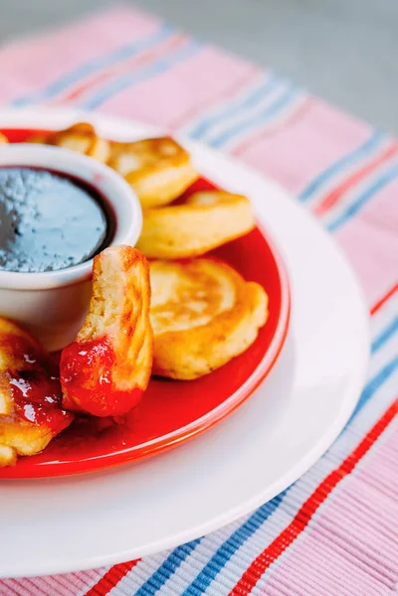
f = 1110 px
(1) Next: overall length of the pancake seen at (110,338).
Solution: 6 cm
